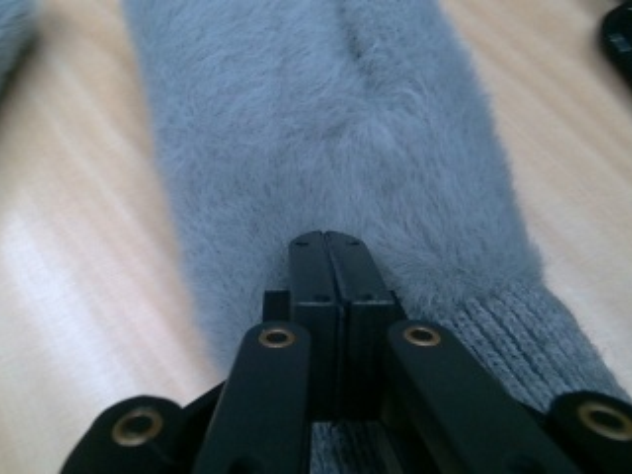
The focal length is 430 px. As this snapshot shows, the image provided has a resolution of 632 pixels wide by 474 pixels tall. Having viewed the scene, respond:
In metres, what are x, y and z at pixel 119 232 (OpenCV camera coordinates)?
(-0.065, -0.002, 0.137)

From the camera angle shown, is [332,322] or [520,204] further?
[520,204]

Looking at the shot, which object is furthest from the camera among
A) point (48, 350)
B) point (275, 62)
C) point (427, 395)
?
point (275, 62)

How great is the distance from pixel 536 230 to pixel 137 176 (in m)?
0.13

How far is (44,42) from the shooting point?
16.1 cm

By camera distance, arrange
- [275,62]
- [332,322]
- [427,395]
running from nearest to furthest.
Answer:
1. [427,395]
2. [332,322]
3. [275,62]

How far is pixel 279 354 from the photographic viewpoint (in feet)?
0.21

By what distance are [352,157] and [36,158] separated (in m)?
0.11

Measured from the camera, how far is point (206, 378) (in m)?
0.11

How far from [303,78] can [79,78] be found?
86 millimetres

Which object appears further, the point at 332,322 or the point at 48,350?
the point at 48,350

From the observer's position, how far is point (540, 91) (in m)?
0.16

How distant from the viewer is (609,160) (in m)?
0.15

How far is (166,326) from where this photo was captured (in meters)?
0.13

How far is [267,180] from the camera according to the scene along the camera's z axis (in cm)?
13.0

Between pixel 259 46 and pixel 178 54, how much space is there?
30mm

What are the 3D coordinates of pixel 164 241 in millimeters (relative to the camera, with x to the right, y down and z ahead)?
(-48, 2, 133)

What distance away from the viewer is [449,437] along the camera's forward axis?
0.05m

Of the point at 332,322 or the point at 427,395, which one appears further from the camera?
the point at 332,322

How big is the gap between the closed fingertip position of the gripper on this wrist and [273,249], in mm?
15

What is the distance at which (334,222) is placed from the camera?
0.409 feet

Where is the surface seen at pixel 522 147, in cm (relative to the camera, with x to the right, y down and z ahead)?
(7.0, -3.1, 15.1)

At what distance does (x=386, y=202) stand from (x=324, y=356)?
0.06 metres

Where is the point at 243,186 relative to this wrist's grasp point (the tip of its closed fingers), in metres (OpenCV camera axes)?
(-0.023, -0.022, 0.017)

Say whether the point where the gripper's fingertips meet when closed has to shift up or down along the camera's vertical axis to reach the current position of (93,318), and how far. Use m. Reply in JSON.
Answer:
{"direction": "down", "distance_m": 0.019}

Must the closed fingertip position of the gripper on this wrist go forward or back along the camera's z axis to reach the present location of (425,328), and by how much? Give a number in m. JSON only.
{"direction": "back", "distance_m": 0.040}

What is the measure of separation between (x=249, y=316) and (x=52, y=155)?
0.320 feet
